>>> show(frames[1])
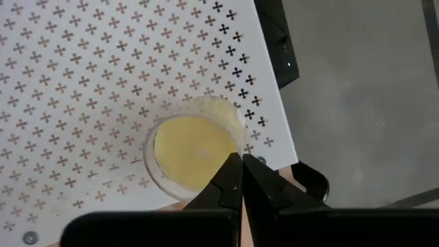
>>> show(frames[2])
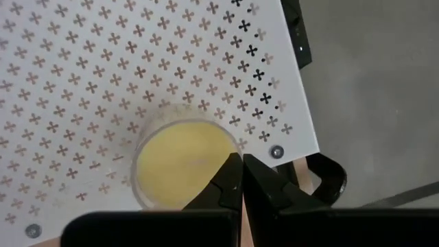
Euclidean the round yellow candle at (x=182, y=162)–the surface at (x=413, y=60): 158 cm
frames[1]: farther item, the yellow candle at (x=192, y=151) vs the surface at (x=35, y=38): the surface at (x=35, y=38)
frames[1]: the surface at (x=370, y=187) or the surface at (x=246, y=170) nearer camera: the surface at (x=246, y=170)
